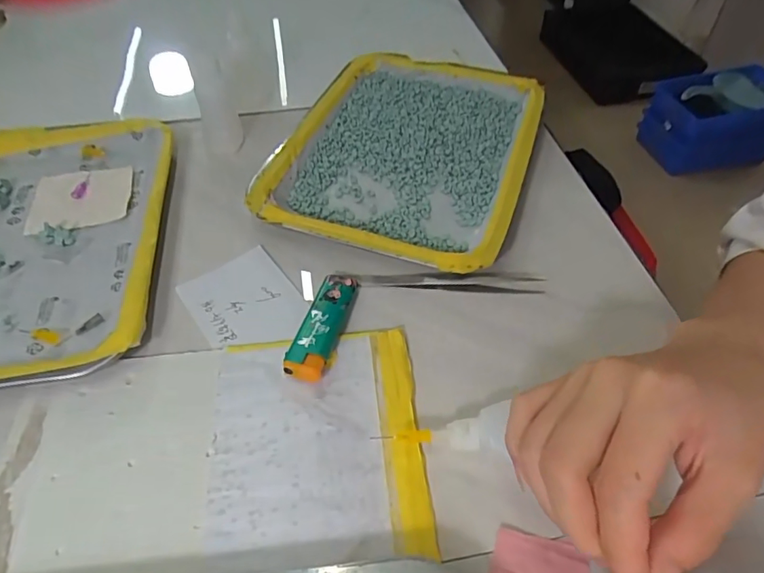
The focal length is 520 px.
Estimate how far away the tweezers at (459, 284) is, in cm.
34.3
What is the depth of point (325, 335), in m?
0.305
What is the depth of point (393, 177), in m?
0.416
